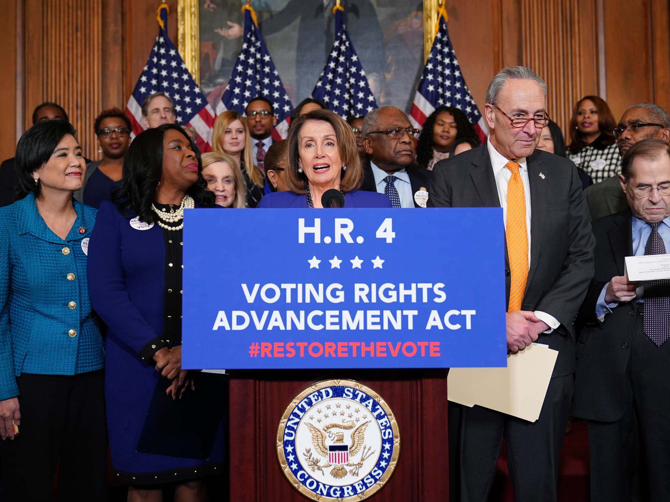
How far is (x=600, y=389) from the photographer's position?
9.15 ft

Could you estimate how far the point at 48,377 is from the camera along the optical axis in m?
2.64

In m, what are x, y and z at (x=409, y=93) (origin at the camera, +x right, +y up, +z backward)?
(0.67, 1.41, -6.28)

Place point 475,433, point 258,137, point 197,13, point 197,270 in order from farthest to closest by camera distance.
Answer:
point 197,13
point 258,137
point 475,433
point 197,270

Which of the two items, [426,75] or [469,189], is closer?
[469,189]

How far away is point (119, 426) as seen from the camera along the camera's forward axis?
8.61ft

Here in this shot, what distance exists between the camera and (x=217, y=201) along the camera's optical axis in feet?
12.1

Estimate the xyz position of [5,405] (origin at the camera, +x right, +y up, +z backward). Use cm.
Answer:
(-119, -56, -255)

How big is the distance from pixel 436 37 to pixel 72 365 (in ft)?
14.7

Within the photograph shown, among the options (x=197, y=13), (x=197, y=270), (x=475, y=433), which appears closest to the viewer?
(x=197, y=270)

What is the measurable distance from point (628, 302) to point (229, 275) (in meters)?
1.76

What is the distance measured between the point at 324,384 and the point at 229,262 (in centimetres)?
41

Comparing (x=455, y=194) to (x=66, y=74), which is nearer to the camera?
(x=455, y=194)

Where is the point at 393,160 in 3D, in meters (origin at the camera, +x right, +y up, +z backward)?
(0.34, 0.52, -4.05)

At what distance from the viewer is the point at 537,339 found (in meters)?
2.44

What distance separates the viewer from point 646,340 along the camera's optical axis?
108 inches

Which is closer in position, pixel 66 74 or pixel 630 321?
pixel 630 321

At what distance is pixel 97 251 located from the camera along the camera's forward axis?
262cm

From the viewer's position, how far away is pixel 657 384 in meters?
2.71

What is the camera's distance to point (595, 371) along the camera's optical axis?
281 centimetres

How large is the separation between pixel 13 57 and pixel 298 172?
458 centimetres

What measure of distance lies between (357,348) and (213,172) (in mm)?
2182

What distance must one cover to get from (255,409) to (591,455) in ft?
5.32
